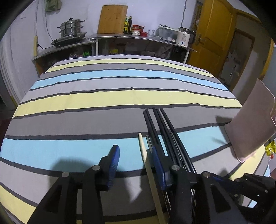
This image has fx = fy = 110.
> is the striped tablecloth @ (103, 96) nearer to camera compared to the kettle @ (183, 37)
Yes.
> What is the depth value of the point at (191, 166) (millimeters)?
It's about 116 mm away.
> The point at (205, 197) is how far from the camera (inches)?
Close to 1.7 in.
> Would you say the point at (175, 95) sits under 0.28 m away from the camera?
Yes.
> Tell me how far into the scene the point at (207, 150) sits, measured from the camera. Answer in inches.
That's 5.4 in.
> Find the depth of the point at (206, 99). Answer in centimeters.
Roughly 23.4 cm.
